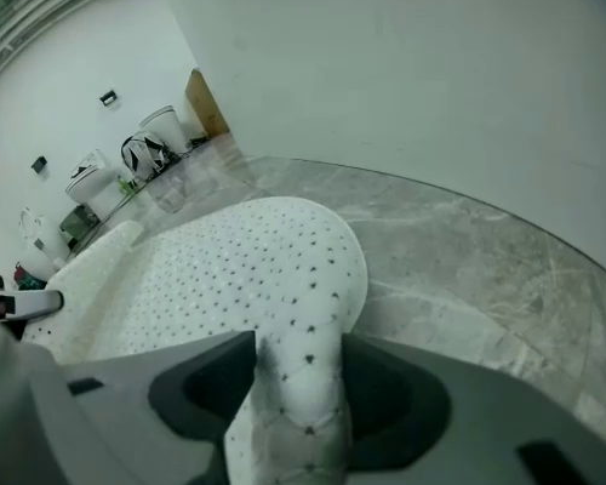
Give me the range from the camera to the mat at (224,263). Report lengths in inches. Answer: 7.2
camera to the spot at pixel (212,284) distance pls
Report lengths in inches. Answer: 6.5
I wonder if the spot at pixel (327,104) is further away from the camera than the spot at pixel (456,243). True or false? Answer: True
